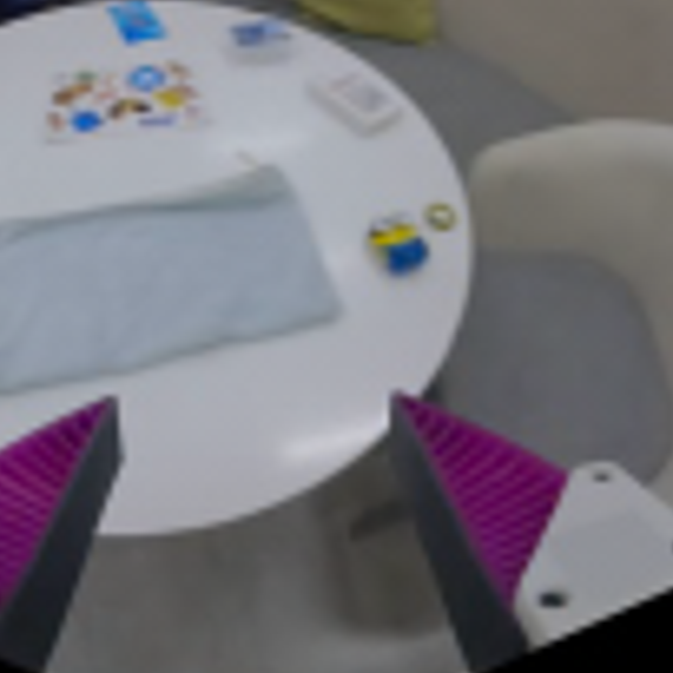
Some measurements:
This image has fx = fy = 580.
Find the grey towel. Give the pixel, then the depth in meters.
column 128, row 293, 0.523 m
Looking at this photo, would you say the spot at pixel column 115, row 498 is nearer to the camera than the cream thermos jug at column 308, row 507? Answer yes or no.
I can't find the cream thermos jug in this picture.
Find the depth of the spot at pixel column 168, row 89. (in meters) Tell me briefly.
Its depth is about 0.696 m.
